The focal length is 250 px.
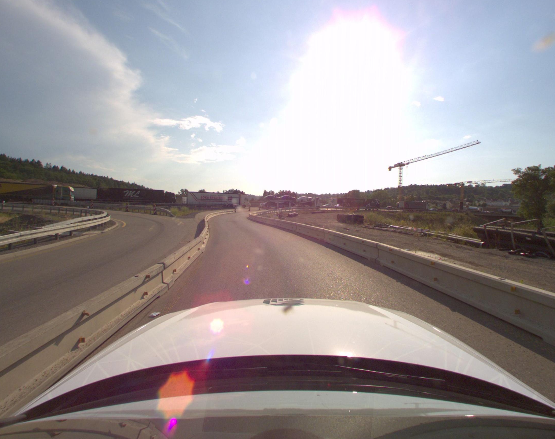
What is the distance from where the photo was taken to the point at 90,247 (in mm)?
10051

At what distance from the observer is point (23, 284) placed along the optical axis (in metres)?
5.24

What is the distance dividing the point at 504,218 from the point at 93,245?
19.9m

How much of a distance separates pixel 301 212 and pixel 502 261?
5576 centimetres

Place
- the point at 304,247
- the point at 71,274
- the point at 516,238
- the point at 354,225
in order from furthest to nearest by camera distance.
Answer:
1. the point at 354,225
2. the point at 516,238
3. the point at 304,247
4. the point at 71,274

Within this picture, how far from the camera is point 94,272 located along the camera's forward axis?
6.17 m

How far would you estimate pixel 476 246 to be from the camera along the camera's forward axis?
13387 millimetres

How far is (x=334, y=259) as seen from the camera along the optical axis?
7027 mm

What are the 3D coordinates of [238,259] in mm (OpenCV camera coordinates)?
(-1129, 1113, 7166)

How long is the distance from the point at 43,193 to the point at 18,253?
58.3 m

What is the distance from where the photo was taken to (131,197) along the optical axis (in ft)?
190

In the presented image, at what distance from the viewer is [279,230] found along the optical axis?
15.4m

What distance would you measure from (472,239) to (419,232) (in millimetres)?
5757

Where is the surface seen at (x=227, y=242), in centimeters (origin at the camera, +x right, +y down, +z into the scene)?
(-210, 95, 1044)

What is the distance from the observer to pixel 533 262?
889 centimetres

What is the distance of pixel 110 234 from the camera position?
14567mm

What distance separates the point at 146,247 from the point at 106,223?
14301mm

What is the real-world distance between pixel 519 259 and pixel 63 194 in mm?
69613

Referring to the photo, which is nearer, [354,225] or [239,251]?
[239,251]

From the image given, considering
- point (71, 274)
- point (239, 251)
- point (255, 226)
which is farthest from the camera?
point (255, 226)

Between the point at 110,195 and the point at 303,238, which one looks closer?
the point at 303,238

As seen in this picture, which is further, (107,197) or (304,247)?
(107,197)

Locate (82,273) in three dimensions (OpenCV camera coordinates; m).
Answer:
(-4.63, 1.25, 6.02)
